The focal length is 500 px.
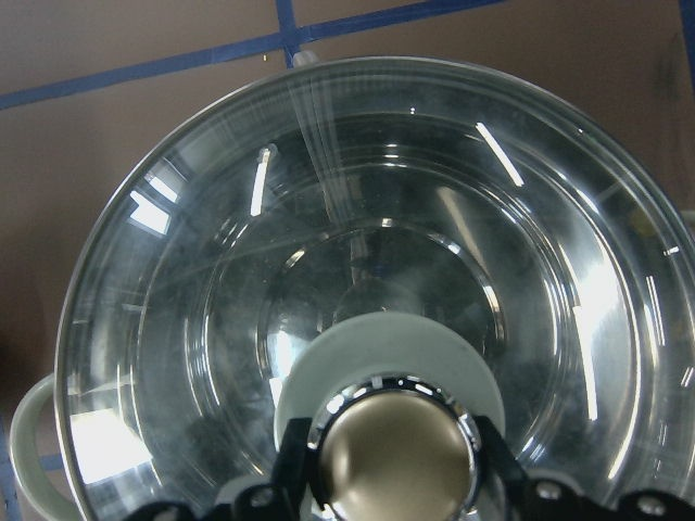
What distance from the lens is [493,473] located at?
12.7 centimetres

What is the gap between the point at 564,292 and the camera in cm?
24.2

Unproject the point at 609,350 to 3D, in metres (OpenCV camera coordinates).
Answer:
(0.105, 0.038, 0.206)

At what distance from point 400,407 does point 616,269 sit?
11.8 cm

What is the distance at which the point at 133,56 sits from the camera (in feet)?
1.033

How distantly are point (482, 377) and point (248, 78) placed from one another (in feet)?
0.793

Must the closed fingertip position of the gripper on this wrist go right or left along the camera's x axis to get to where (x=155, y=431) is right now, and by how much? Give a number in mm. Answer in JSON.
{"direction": "left", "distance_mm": 93}

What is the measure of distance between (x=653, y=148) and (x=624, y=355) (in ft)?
0.539

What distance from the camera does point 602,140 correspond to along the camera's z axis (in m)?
0.172

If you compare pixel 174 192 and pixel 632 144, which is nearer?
pixel 174 192

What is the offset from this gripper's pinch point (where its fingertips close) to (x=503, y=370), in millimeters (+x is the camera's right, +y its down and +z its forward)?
(63, -4, 88)

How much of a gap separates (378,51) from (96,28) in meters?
0.179

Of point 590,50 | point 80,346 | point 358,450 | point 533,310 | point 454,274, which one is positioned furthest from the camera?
point 590,50

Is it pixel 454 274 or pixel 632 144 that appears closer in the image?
pixel 454 274

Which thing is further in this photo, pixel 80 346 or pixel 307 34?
pixel 307 34

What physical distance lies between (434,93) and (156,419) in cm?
17.2

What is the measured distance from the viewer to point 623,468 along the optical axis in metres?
0.195

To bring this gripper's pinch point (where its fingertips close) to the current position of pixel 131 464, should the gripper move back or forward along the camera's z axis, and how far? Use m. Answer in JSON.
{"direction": "forward", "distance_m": 0.037}

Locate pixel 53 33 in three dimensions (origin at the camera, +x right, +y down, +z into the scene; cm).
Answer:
(-19.1, -14.3, 31.7)

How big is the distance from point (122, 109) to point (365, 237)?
179mm

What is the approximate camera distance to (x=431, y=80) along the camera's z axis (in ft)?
0.590

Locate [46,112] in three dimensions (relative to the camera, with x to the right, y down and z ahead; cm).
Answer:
(-19.7, -9.3, 31.9)

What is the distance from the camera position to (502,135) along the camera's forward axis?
189 millimetres

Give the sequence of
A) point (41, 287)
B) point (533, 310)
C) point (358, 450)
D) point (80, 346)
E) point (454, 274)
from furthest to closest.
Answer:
point (41, 287) > point (454, 274) > point (533, 310) > point (80, 346) > point (358, 450)

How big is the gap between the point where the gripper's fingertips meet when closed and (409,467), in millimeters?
36

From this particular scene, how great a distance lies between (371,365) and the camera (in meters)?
0.146

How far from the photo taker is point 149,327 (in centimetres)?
20.9
